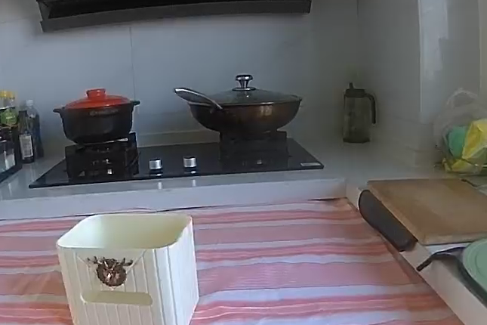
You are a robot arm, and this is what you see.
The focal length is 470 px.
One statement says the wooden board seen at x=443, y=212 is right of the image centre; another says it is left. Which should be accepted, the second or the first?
the first
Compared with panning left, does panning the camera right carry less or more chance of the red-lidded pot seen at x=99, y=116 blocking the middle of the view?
less
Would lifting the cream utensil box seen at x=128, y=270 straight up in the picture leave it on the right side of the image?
no
